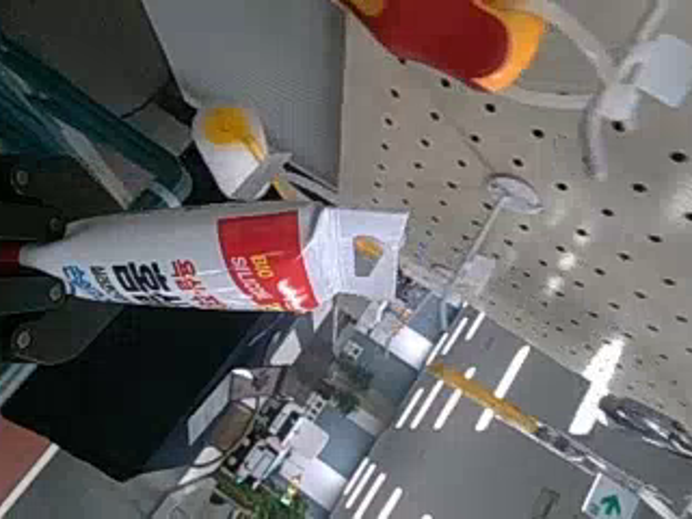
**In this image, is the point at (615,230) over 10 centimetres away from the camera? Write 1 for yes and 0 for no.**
1

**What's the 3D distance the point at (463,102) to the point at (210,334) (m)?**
approx 1.423 metres

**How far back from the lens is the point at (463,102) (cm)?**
Somewhere near 27.1 centimetres.

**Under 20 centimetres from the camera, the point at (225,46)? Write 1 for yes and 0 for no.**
0

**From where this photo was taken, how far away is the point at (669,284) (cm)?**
Roughly 29.6 centimetres from the viewpoint.

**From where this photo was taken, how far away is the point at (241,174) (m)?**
Close to 0.308 metres.

